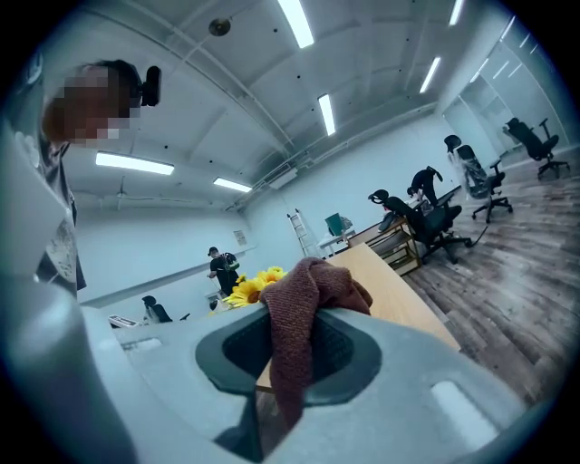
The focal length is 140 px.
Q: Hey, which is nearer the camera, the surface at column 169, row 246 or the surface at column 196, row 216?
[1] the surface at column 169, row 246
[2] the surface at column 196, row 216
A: [1]
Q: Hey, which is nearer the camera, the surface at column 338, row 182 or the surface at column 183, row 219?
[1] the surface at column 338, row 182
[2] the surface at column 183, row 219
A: [2]
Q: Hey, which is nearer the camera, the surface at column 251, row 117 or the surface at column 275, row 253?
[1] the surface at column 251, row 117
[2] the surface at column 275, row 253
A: [1]
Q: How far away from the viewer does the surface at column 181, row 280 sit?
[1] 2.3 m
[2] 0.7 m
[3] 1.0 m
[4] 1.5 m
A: [1]
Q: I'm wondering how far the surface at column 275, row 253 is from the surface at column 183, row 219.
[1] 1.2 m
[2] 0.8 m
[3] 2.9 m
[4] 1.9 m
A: [3]
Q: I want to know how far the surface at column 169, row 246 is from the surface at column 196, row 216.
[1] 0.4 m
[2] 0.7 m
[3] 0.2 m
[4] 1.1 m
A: [4]
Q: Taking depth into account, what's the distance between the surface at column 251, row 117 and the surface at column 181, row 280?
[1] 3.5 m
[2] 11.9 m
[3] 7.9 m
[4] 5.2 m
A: [1]
